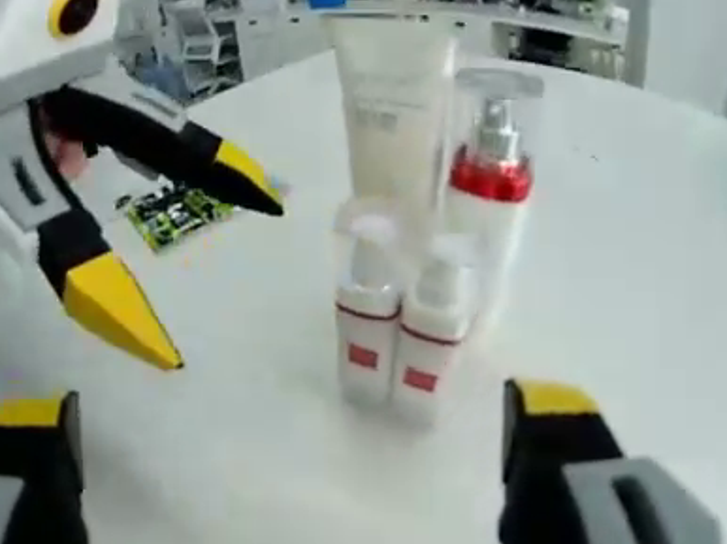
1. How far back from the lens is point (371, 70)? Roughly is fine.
I'd estimate 16 cm.
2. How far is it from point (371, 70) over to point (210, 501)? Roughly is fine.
About 23 cm apart.
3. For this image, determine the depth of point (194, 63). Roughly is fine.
About 294 cm.
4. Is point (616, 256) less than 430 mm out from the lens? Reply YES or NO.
YES.
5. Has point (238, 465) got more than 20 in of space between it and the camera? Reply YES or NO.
NO.
